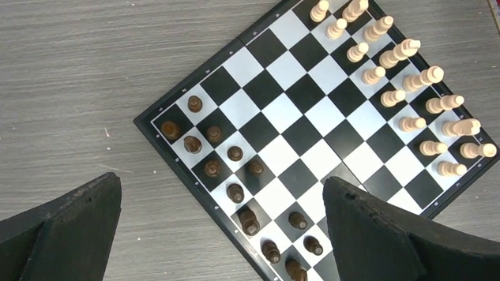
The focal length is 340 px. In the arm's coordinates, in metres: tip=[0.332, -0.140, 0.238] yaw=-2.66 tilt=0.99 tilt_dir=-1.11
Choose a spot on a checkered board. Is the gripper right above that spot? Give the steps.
Checkered board: at (292, 106)
Where the gripper would land: (215, 180)
Gap right in the picture ≈ 0.080 m
Gap up in the picture ≈ 0.077 m
Picture right, in the arm's axes = (cos(yaw), sin(yaw)) = (cos(-2.66), sin(-2.66)) = (-0.886, -0.463)
Picture up, in the arm's axes = (-sin(yaw), cos(yaw)) = (0.463, -0.886)
Move = gap right * picture right + gap up * picture up = 0.080 * (-0.886, -0.463) + 0.077 * (0.463, -0.886) = (-0.035, -0.105) m
New position = tip + move = (0.332, -0.140) + (-0.035, -0.105) = (0.297, -0.245) m
Distance to move = sqrt((-0.035)^2 + (-0.105)^2) = 0.111 m
Lined up (within 0.02 m)? 0.111 >= 0.02, so no
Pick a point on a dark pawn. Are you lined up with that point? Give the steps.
Dark pawn: at (297, 221)
Where the gripper would land: (215, 180)
Gap right in the picture ≈ 0.082 m
Gap up in the picture ≈ -0.040 m
Picture right, in the arm's axes = (cos(yaw), sin(yaw)) = (cos(-2.66), sin(-2.66)) = (-0.886, -0.463)
Picture up, in the arm's axes = (-sin(yaw), cos(yaw)) = (0.463, -0.886)
Move = gap right * picture right + gap up * picture up = 0.082 * (-0.886, -0.463) + (-0.040) * (0.463, -0.886) = (-0.091, -0.003) m
New position = tip + move = (0.332, -0.140) + (-0.091, -0.003) = (0.241, -0.143) m
Distance to move = sqrt((-0.091)^2 + (-0.003)^2) = 0.091 m
Lined up (within 0.02 m)? 0.091 >= 0.02, so no
